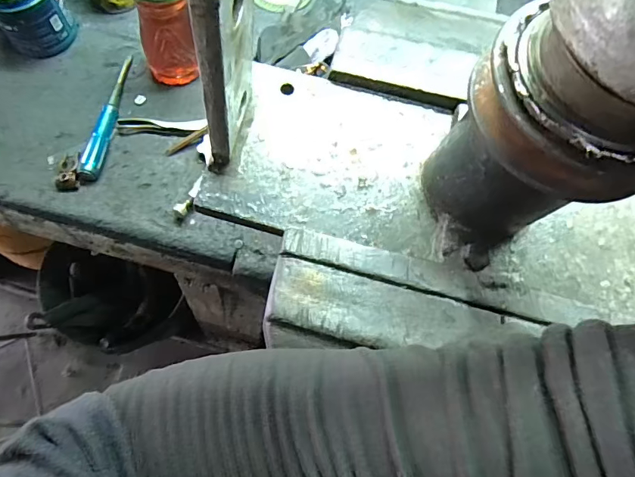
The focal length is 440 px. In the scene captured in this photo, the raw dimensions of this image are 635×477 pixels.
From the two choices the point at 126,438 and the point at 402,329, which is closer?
the point at 126,438

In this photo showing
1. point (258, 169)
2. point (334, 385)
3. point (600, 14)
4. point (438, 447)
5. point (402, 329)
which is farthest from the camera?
point (258, 169)

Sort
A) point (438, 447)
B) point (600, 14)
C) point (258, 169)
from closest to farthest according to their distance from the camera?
point (600, 14), point (438, 447), point (258, 169)

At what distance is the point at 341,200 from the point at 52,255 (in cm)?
80.9

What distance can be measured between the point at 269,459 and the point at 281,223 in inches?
4.76

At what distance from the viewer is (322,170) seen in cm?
25.7

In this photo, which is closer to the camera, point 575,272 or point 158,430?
point 158,430

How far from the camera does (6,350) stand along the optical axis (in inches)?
48.41

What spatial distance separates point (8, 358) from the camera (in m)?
1.244

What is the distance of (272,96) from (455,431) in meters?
0.204

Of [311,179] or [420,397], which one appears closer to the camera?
[420,397]

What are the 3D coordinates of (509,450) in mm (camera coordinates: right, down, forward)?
(53, 59, 136)

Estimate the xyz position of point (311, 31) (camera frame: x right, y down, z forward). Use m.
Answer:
(-0.009, -0.267, 0.551)

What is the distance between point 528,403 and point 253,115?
19.9cm

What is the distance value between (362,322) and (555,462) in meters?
0.102

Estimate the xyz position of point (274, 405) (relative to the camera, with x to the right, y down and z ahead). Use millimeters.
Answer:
(-17, 62, 169)

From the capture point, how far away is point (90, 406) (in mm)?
186

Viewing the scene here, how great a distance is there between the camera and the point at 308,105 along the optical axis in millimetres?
269

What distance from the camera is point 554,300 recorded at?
0.234 m

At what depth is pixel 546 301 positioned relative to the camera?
0.233m

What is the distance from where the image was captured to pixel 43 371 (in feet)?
3.991

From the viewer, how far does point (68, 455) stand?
162 millimetres

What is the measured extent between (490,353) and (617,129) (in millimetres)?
85
